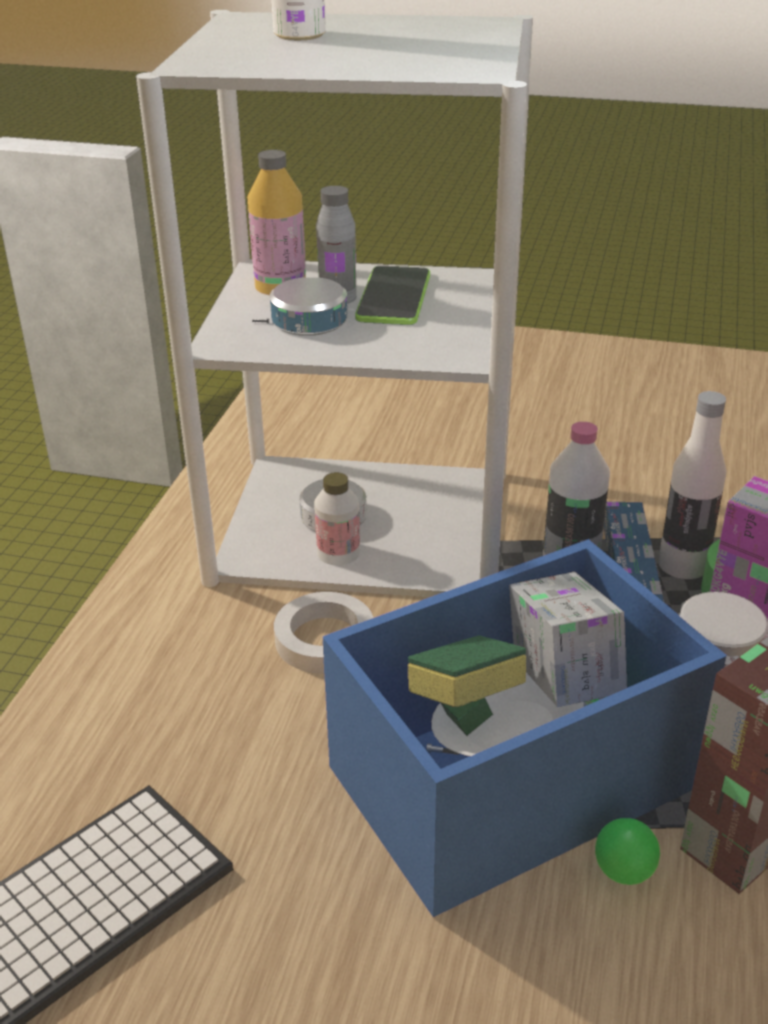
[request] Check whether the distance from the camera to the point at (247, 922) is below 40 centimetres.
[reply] No.
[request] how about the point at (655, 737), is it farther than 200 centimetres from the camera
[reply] No.
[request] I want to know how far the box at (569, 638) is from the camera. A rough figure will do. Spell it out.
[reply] One hundred two centimetres.
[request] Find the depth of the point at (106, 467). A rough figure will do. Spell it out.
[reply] Two hundred sixty-eight centimetres.
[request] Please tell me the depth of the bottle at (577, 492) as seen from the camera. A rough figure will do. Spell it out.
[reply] One hundred thirty-two centimetres.
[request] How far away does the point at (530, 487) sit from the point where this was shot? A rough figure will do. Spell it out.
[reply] One hundred fifty-five centimetres.
